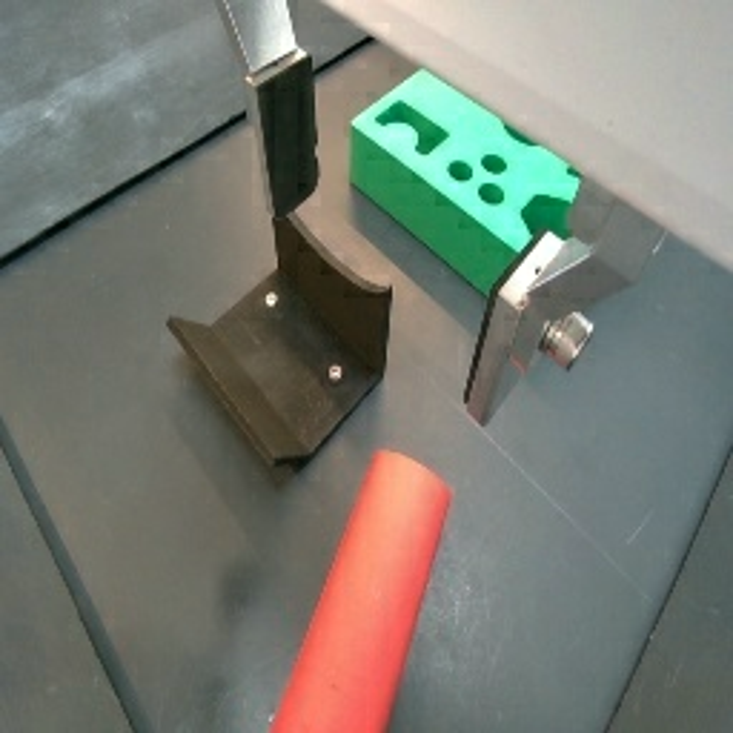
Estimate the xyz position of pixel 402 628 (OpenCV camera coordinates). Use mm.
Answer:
(24, 105, 237)

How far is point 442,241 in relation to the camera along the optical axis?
390 mm

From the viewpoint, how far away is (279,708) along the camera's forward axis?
0.227m

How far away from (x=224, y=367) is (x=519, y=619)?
0.229 metres

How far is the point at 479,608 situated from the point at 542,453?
9.8 centimetres

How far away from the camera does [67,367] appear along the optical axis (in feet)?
1.122

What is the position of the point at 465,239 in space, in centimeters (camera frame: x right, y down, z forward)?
(8.9, -7.9, 36.9)

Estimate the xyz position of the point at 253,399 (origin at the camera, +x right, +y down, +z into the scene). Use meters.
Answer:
(-0.072, 0.017, 0.310)

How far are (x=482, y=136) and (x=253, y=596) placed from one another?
0.342 metres

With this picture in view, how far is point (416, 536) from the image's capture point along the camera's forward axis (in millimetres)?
255

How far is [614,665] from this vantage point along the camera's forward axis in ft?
0.845

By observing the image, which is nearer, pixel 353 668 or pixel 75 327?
pixel 353 668

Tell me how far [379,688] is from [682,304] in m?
0.354

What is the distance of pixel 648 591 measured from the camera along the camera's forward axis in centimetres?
27.7

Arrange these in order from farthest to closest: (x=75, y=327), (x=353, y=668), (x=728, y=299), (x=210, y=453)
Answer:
(x=728, y=299) → (x=75, y=327) → (x=210, y=453) → (x=353, y=668)

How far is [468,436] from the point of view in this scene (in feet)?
1.059

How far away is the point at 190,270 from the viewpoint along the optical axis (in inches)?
15.33

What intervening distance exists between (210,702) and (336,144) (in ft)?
1.295

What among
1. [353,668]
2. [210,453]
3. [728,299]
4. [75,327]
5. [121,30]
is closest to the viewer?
[353,668]

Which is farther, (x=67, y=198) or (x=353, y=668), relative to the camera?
(x=67, y=198)

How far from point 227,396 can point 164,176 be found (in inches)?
9.71

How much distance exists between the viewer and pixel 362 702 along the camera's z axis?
0.713ft
